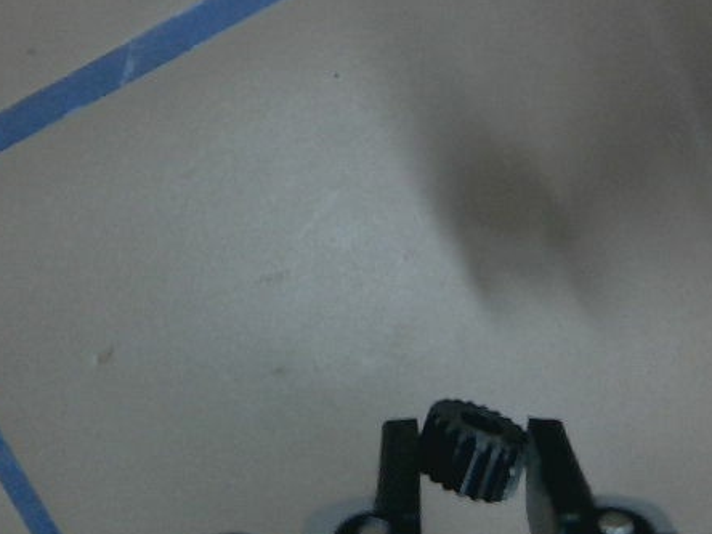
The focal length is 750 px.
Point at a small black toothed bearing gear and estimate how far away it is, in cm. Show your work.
Pixel: (472, 448)
Endpoints: (422, 434), (521, 467)
Size in pixels = sqrt((521 - 422)^2 + (467 - 434)^2) = 104 px
Actual size ≈ 2.1 cm
Depth = focal length * actual size / size in pixels = 750 * 2.1 / 104 = 15.1 cm
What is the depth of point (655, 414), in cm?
21.3
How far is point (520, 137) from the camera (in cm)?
20.2
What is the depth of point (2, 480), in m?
0.24
